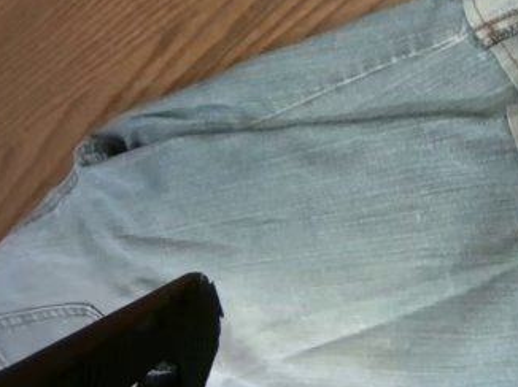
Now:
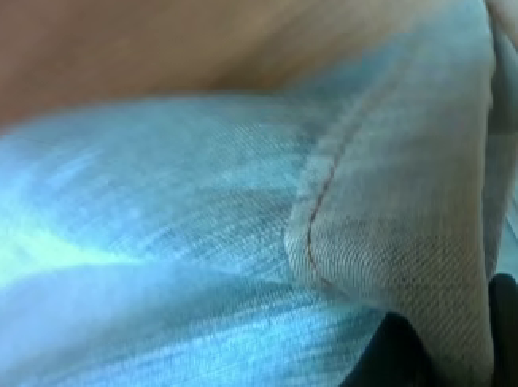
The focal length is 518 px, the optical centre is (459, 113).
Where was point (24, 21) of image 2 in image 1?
out of view
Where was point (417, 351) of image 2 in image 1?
on the gripper
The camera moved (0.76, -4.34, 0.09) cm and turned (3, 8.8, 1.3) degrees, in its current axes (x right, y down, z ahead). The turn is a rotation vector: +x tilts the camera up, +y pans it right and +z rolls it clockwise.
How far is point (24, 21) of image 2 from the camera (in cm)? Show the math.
Match in image 1: out of view, so can't triangulate
Depth ≈ 26.8 cm
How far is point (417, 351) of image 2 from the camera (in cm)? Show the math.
Match in image 1: it moves with the camera, so can't triangulate
Depth ≈ 6.7 cm
